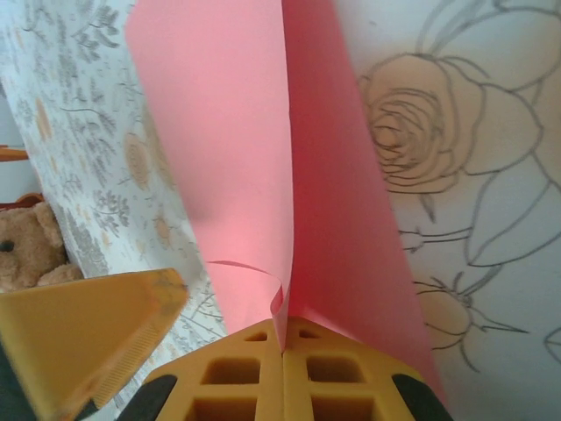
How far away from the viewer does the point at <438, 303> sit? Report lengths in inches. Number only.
3
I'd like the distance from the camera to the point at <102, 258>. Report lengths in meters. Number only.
0.32
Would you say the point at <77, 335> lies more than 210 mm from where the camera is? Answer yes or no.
no
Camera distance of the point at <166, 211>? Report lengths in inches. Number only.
6
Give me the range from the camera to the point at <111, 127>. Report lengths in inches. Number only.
7
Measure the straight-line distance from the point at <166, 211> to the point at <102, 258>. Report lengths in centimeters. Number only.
20
